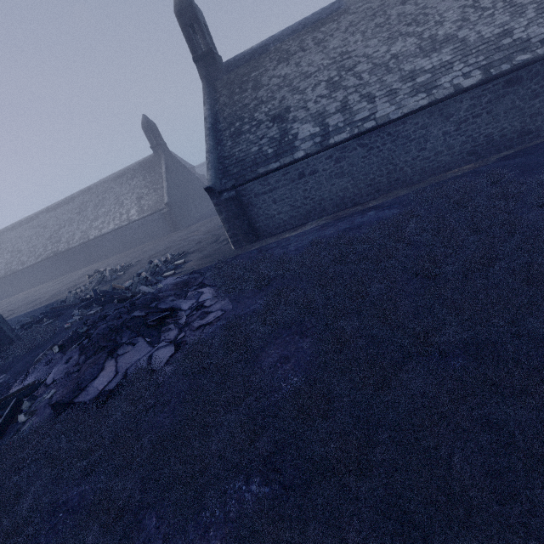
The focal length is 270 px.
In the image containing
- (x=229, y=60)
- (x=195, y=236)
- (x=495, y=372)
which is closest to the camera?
(x=495, y=372)

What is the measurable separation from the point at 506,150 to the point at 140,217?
104ft

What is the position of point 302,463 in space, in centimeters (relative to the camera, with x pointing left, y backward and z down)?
(-34, -307, 216)

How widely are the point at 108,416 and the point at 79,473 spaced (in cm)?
89

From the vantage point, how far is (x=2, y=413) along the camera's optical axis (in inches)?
276

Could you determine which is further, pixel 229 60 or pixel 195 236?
pixel 195 236

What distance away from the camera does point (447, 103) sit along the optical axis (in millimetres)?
10602

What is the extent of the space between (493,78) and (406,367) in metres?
12.3

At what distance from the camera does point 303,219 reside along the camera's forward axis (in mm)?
13141

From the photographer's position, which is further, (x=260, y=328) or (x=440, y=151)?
(x=440, y=151)

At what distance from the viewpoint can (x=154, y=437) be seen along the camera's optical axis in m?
4.25

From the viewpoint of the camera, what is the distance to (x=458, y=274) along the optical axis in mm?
5172

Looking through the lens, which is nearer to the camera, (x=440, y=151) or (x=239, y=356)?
(x=239, y=356)

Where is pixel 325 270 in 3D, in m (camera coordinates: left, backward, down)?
(-1.32, -6.63, -0.03)

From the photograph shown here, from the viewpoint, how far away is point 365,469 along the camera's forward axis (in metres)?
2.80

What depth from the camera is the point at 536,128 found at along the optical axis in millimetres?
10648

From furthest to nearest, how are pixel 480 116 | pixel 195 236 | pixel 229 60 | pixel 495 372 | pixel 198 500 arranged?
pixel 195 236 → pixel 229 60 → pixel 480 116 → pixel 198 500 → pixel 495 372

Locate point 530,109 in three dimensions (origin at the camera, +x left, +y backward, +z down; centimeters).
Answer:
(-990, -1041, -623)

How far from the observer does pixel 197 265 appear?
45.6 feet

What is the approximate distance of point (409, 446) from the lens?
279 centimetres

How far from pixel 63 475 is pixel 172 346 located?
3.00 meters

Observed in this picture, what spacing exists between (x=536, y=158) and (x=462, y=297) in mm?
8720

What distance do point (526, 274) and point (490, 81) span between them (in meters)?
10.1
